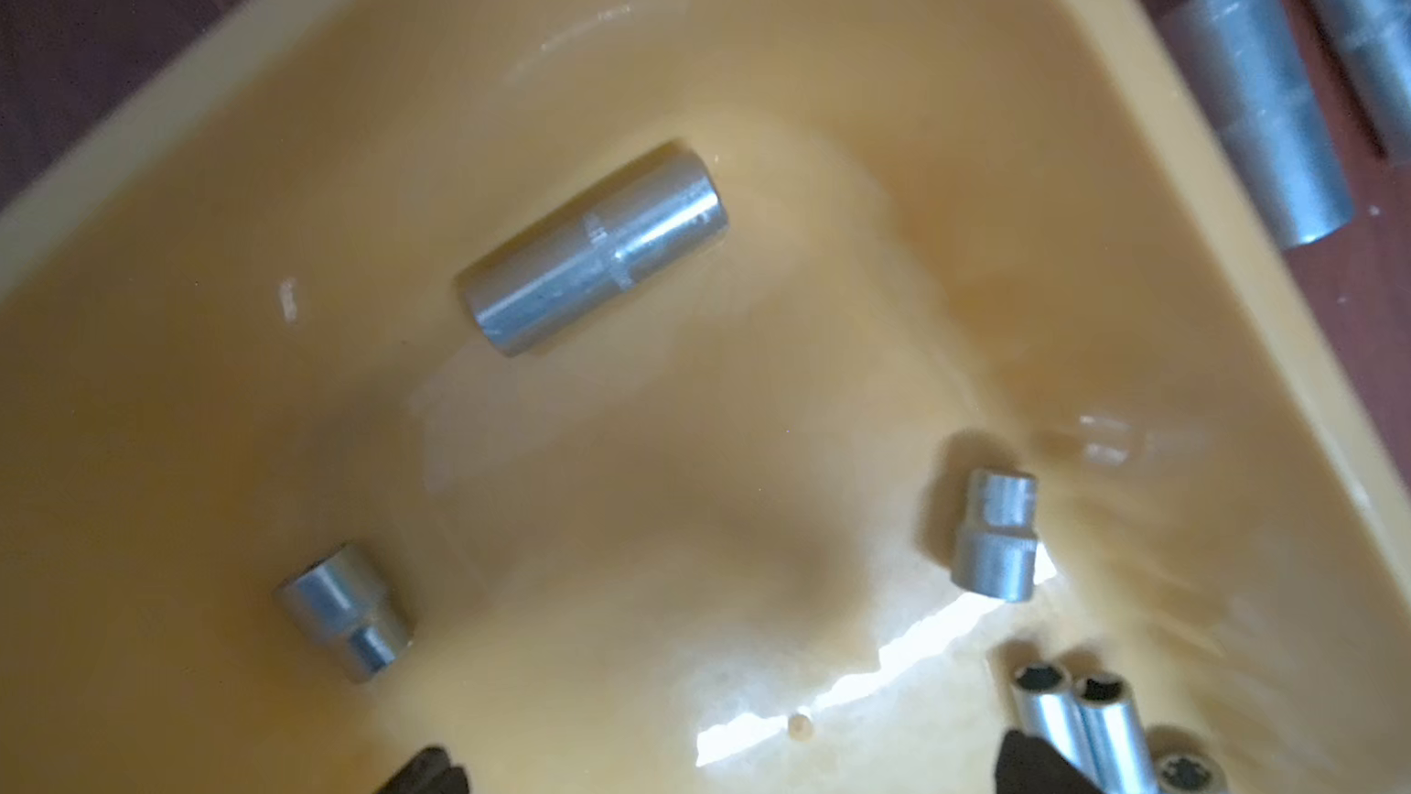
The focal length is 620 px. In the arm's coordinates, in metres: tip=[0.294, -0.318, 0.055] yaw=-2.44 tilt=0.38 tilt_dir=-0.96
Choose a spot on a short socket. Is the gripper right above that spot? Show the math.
Short socket: pixel (998, 542)
Going straight down, the gripper lands at: (733, 640)
Offset right in the picture: about 0.051 m
Offset up in the picture: about 0.023 m
Picture right, in the arm's axes = (cos(yaw), sin(yaw)) = (cos(-2.44), sin(-2.44)) = (-0.764, -0.645)
Picture up, in the arm's axes = (-sin(yaw), cos(yaw)) = (0.645, -0.764)
Move = offset right * picture right + offset up * picture up = 0.051 * (-0.764, -0.645) + 0.023 * (0.645, -0.764) = (-0.024, -0.050) m
New position = tip + move = (0.294, -0.318) + (-0.024, -0.050) = (0.270, -0.368) m
Length of the move = sqrt((-0.024)^2 + (-0.050)^2) = 0.055 m
Lined up (within 0.02 m)? 0.055 >= 0.02, so no
